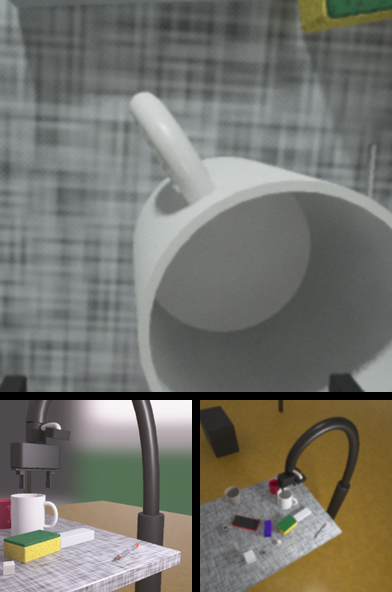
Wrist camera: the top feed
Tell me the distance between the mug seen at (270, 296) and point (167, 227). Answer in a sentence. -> My estimate is 110 millimeters.
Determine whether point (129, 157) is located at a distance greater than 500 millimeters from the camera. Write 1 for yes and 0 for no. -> 0
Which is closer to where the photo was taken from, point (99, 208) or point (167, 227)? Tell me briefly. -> point (167, 227)
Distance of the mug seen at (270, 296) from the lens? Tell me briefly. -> 255 millimeters from the camera.
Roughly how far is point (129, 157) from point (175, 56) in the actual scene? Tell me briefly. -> About 49 millimeters, straight-line.
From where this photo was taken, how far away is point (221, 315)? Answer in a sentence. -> I'd estimate 253 millimeters.
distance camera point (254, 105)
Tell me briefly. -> 246 millimeters or so.
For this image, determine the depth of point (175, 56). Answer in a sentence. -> That's 239 millimeters.
